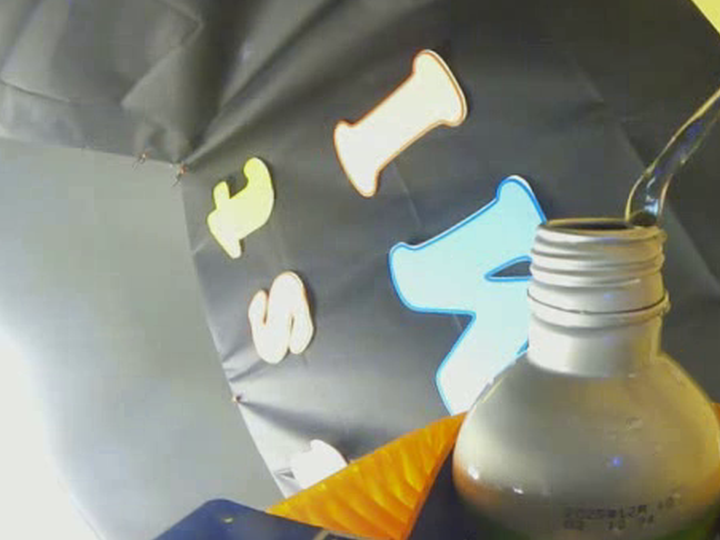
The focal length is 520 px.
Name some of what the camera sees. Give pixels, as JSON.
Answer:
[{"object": "clear bottle", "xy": [593, 473]}, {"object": "thin clear stream", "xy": [695, 129]}]

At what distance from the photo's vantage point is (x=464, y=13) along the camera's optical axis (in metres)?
0.785

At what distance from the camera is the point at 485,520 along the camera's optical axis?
4.09 inches

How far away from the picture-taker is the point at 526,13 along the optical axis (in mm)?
695

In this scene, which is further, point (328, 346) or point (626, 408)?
point (328, 346)

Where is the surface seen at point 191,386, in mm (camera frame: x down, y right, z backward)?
(360, -493, -1367)

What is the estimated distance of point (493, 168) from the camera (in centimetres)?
73.3

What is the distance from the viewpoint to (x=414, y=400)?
33.25 inches

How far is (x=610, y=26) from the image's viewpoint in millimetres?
593

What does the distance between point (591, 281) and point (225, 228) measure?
1297mm

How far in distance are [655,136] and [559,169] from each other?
5.61 inches

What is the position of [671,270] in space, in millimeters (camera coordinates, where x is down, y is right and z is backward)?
(7, 366, -542)

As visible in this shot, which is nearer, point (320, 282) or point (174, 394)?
point (320, 282)

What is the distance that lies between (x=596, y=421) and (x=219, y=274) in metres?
1.333

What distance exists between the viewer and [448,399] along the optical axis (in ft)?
2.601

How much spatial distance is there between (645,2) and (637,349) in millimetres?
715

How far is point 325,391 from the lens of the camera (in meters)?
1.023
